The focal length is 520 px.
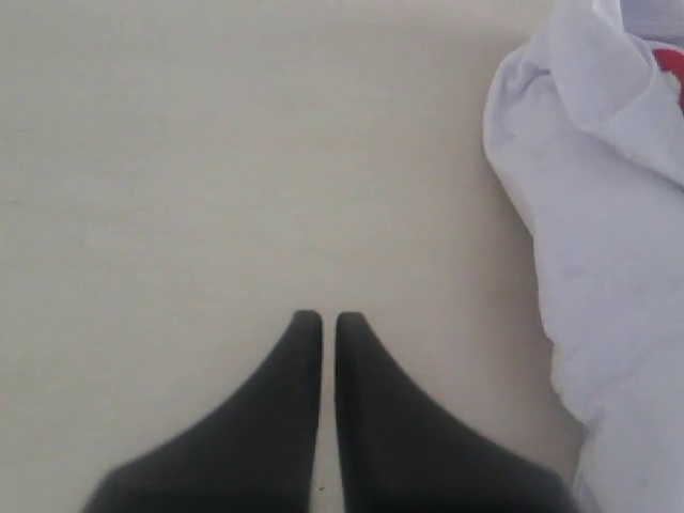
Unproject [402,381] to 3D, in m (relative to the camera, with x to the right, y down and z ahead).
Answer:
(0.010, 0.023, 0.083)

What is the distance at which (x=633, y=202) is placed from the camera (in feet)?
0.762

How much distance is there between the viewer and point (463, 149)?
31.4cm

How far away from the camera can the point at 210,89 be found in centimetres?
29.3

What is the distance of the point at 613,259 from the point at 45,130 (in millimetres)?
275

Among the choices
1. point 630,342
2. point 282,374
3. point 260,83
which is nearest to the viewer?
point 282,374

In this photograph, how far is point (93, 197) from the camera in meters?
0.260

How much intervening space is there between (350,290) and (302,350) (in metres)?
0.174

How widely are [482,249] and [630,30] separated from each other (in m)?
0.138

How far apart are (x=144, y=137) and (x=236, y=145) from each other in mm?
47

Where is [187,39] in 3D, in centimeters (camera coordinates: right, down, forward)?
(-8.6, -11.0, 30.0)

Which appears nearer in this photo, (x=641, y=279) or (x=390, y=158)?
(x=641, y=279)

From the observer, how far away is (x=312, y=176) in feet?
0.945

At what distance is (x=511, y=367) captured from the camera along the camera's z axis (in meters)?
0.275

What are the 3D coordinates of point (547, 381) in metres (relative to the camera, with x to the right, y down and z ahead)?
(0.109, 0.077, 0.277)

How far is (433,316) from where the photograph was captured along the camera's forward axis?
0.276 meters

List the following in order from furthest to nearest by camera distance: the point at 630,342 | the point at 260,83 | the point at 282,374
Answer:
1. the point at 260,83
2. the point at 630,342
3. the point at 282,374

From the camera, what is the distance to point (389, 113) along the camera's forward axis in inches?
12.25

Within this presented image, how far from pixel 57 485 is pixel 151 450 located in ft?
0.124

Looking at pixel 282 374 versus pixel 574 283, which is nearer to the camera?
pixel 282 374

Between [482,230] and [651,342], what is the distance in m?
0.107

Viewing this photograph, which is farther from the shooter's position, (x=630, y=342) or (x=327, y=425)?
(x=630, y=342)

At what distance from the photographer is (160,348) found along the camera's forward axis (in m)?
0.244
